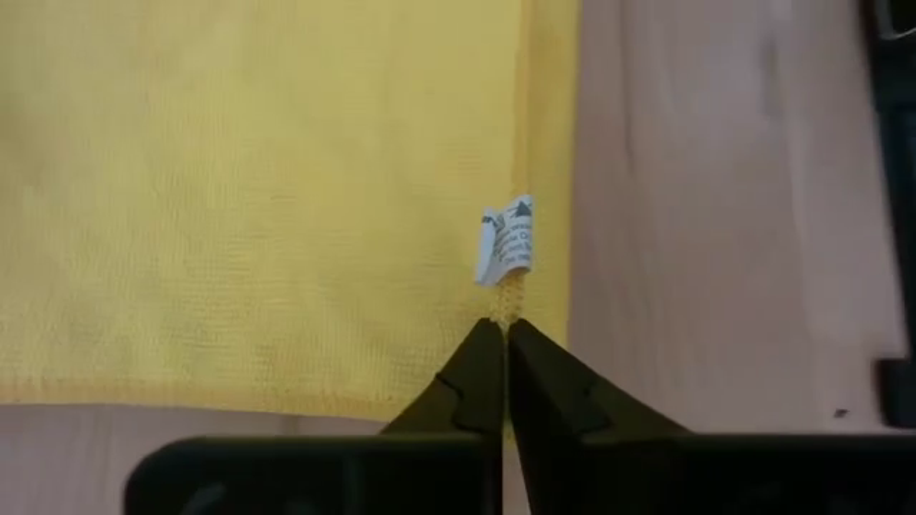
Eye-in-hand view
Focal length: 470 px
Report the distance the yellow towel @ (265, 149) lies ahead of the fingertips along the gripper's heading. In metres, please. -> Approximately 0.042 m
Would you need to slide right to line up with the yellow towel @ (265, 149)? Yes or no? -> No
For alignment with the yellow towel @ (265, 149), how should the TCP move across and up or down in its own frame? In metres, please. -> 0.068 m left, 0.040 m up
